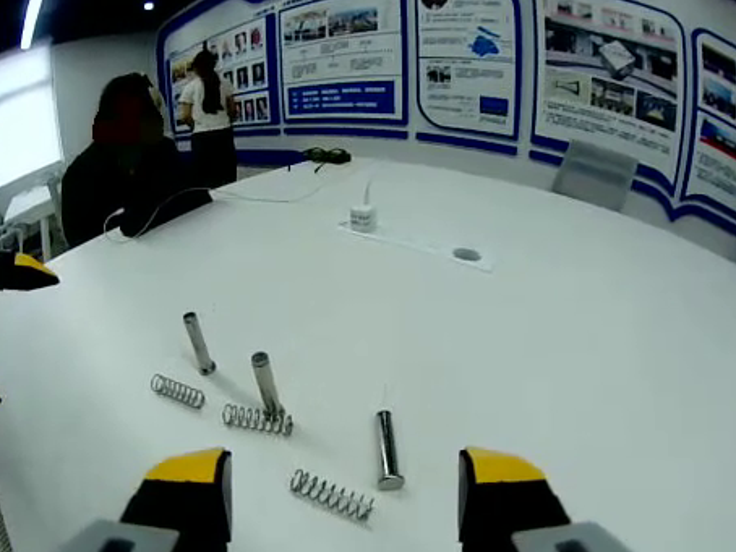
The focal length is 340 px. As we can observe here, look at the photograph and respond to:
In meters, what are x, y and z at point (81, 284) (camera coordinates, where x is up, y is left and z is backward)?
(-0.006, 0.452, -0.401)

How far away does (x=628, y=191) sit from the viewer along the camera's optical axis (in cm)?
116.3

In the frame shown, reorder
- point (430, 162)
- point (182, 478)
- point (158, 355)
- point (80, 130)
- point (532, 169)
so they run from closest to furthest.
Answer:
point (182, 478) < point (158, 355) < point (532, 169) < point (430, 162) < point (80, 130)

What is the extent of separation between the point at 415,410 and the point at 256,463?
12.1 cm

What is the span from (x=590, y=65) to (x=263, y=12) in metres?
2.661

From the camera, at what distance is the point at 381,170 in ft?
3.205

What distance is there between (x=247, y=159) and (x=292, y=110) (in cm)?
89.2

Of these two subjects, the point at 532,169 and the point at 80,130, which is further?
the point at 80,130

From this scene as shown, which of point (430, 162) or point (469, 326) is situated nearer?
point (469, 326)

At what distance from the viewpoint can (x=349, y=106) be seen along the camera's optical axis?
238.8 centimetres

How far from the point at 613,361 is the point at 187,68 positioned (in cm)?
454.7

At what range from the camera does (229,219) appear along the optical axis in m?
0.618

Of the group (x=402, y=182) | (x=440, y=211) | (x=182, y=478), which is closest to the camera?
(x=182, y=478)

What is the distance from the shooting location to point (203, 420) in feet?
0.721

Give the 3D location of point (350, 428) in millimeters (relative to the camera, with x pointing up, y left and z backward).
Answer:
(-108, 11, -224)

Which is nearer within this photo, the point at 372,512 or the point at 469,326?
the point at 372,512

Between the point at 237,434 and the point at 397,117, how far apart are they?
239.0cm

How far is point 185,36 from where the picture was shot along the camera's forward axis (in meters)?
2.897

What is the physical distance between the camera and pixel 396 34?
1908 millimetres

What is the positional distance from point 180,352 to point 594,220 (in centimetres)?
85.5

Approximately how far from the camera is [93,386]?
230mm

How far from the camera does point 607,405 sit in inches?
8.94

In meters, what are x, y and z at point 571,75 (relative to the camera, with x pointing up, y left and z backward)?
(1.171, -1.190, -1.458)
